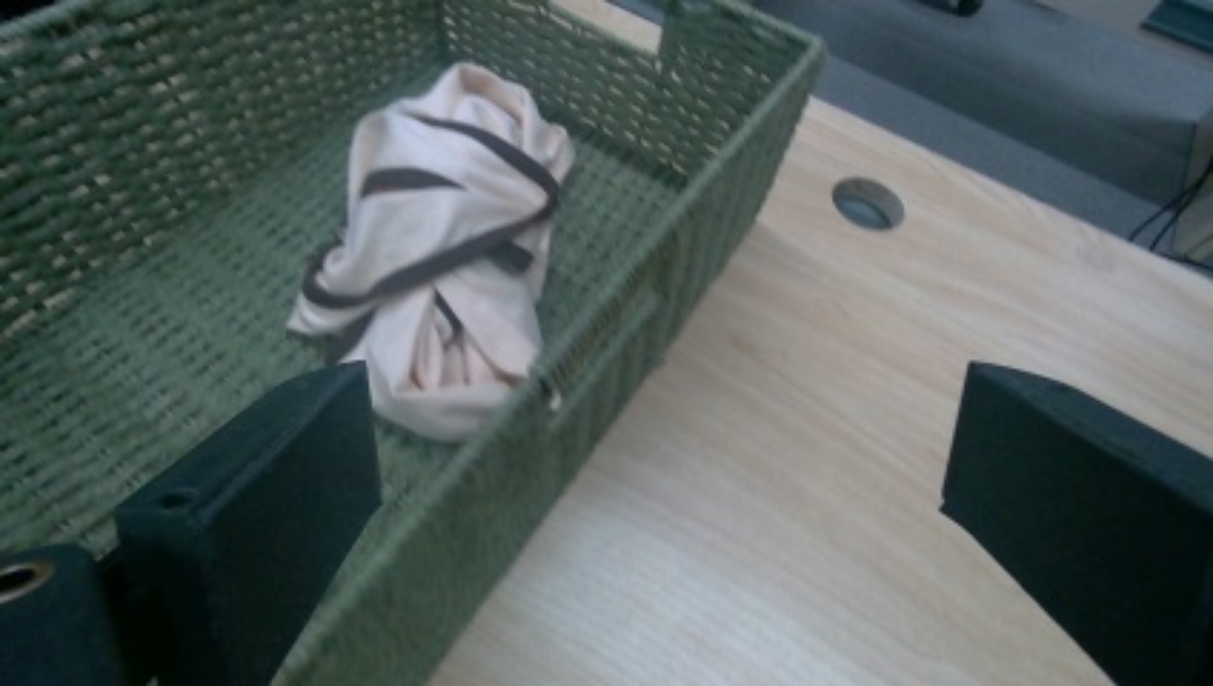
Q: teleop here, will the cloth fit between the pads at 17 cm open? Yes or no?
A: Yes.
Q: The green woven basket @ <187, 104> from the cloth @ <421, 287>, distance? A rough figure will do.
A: About 16 cm.
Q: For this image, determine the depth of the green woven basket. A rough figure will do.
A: About 30 cm.
